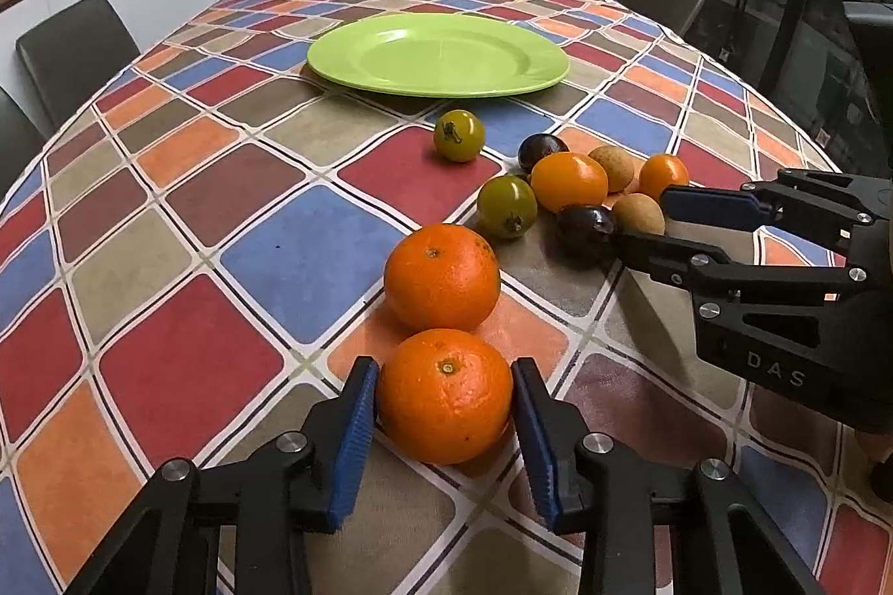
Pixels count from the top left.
**Relative to the green fruit at (508, 209), is the green plate at (439, 55) closer to or farther from the camera?**
farther

**Would a 2.1 in gap between the fingers be too small for the green fruit at (508, 209)? (yes/no)**
no

**Is the green fruit at (508, 209) farther from or closer to the camera than the big orange at (442, 392)? State which.**
farther

